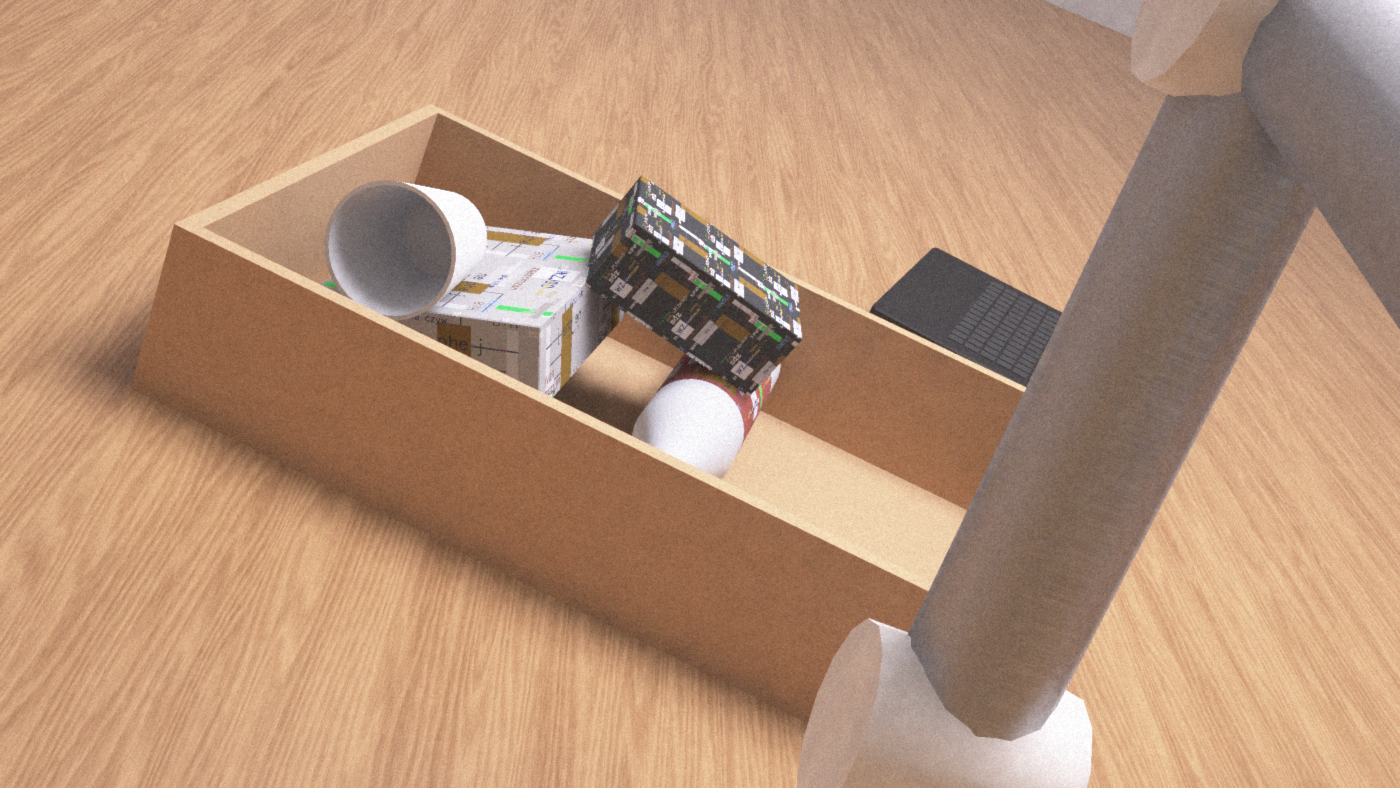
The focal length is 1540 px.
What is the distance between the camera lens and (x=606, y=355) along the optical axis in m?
1.286

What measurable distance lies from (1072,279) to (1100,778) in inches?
44.14

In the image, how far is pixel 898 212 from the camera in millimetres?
2000

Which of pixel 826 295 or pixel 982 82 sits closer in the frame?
pixel 826 295

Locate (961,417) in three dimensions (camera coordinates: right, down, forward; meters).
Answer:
(0.216, 0.019, 1.271)

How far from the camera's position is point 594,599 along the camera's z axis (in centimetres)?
95.7

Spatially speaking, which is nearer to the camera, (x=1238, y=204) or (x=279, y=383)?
(x=1238, y=204)

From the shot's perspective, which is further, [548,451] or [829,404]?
[829,404]

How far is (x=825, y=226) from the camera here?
1829 millimetres

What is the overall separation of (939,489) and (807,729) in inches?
23.18

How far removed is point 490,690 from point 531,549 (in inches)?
4.56

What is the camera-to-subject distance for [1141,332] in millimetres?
613

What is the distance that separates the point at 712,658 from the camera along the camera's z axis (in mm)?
952

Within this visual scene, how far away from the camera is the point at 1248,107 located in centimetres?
58.9

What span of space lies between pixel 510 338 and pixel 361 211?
0.130 meters

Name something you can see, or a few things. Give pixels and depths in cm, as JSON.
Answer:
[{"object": "box", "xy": [694, 286], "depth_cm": 110.2}]

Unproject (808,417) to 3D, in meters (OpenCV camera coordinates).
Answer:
(0.092, 0.020, 1.302)

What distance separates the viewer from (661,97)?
2.033m
